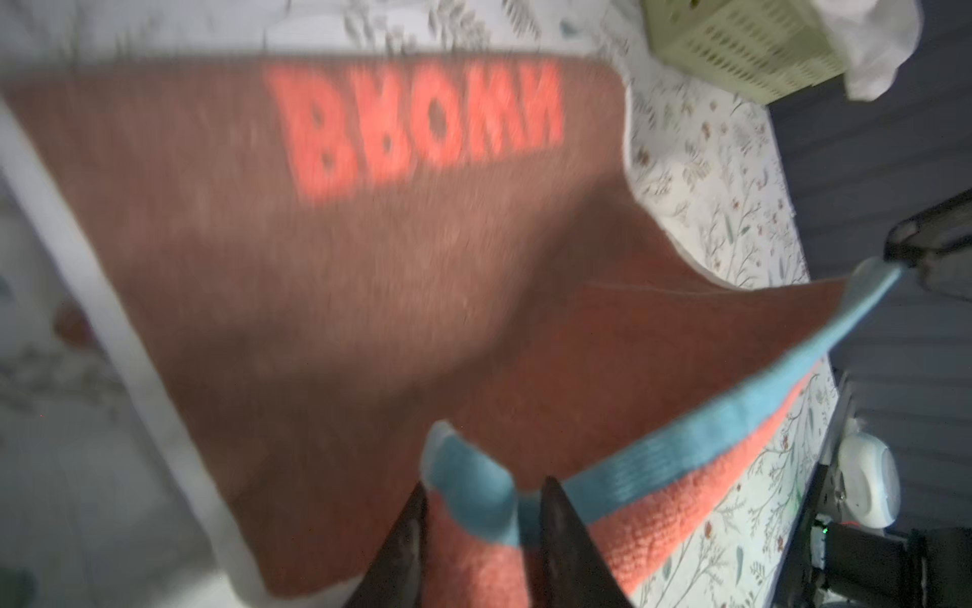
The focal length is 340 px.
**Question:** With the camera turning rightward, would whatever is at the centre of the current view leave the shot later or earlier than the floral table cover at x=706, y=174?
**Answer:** earlier

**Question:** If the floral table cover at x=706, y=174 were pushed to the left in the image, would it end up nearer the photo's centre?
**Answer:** yes

